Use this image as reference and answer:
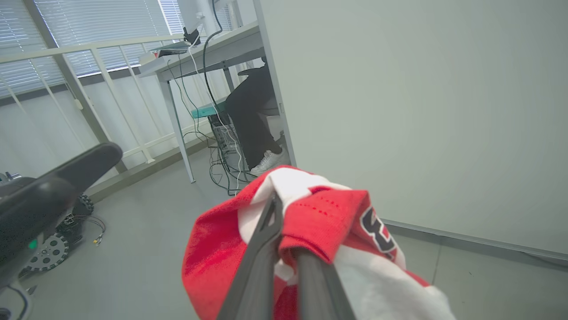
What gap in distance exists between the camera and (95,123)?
1880mm

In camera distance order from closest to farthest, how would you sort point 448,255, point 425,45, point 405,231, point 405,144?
point 425,45 → point 405,144 → point 448,255 → point 405,231

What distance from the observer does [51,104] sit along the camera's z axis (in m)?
1.67

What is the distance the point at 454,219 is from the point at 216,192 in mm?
1254

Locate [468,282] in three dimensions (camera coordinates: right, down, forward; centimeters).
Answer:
(52.1, 29.3, 59.6)

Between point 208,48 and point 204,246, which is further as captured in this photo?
point 208,48

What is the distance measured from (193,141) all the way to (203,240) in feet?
8.46

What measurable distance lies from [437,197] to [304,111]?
484mm

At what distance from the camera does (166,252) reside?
1028 millimetres

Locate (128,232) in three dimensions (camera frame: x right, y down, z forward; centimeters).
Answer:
(-93.1, 32.0, 128.4)

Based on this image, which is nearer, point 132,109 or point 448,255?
point 448,255

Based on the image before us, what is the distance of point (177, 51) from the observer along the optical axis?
105.2cm

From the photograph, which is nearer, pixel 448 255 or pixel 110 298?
pixel 448 255

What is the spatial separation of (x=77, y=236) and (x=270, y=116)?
4.772ft

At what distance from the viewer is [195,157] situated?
227.4 centimetres

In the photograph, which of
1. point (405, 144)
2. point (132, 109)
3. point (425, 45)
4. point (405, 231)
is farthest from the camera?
point (132, 109)

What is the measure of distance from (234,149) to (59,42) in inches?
66.98

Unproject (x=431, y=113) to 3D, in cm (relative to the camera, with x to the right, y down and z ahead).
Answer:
(36.9, -16.2, 53.5)

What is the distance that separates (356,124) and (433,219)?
1.253 feet

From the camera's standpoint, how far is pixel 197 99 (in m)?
2.47

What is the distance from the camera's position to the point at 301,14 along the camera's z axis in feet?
1.93

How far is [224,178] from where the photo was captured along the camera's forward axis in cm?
160.6

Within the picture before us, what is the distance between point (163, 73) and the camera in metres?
1.22
